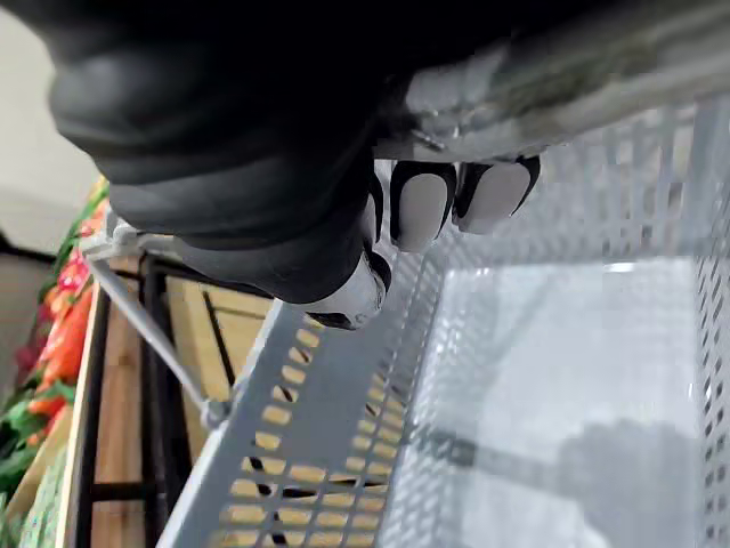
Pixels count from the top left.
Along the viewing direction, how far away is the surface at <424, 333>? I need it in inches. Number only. 13.7
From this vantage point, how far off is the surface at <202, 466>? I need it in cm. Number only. 16.4
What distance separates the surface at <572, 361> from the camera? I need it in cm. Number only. 28.1
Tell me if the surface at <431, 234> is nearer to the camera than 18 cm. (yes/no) Yes.
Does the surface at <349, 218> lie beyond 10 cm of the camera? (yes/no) No.
